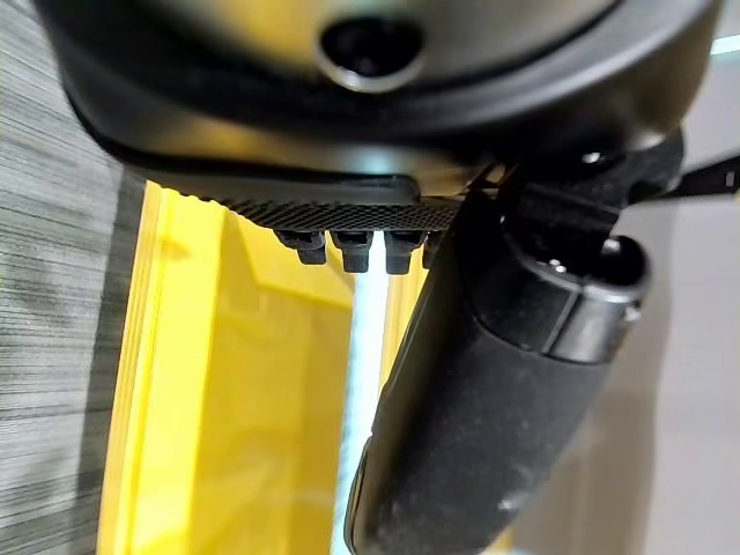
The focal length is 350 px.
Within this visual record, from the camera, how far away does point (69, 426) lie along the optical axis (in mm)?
490

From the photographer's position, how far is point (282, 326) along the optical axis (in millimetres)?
578

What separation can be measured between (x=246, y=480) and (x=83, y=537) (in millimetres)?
244

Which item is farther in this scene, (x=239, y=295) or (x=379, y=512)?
(x=239, y=295)

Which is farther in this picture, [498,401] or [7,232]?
[7,232]

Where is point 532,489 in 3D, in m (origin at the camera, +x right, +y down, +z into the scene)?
(0.030, 0.041, 0.073)

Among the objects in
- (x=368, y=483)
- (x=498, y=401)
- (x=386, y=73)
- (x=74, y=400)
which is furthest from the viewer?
(x=74, y=400)

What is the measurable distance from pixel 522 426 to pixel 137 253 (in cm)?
50.6

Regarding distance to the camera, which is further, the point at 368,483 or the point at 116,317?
the point at 116,317

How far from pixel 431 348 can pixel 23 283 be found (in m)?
0.61

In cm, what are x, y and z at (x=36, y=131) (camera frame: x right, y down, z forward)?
(-45.7, -20.9, 44.9)

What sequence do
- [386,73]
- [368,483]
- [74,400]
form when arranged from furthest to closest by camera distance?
1. [74,400]
2. [368,483]
3. [386,73]

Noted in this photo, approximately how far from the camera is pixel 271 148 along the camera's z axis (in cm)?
5.5

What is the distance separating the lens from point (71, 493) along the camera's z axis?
0.49 meters

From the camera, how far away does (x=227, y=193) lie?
2.70 inches

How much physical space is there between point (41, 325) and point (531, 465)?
2.050 feet

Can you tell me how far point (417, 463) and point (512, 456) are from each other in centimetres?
2.0

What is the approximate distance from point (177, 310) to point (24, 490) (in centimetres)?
31.9

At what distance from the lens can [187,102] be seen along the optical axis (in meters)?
0.05

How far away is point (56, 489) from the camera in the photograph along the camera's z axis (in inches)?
18.83

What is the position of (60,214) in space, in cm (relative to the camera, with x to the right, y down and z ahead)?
(-44.4, -10.5, 47.5)

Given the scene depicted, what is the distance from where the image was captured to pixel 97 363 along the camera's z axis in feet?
1.68

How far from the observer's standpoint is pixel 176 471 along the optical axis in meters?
0.45
